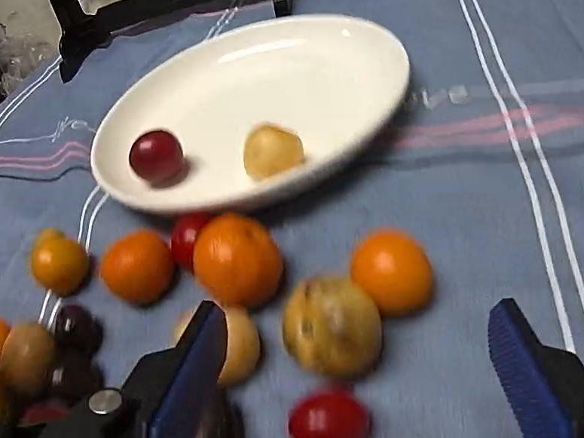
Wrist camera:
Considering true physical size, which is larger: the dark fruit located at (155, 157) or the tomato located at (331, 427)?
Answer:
dark fruit
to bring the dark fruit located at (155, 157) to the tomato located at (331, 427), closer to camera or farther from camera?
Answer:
closer
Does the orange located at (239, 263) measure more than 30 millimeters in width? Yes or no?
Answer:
Yes.
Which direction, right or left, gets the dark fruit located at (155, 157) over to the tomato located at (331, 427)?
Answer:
right
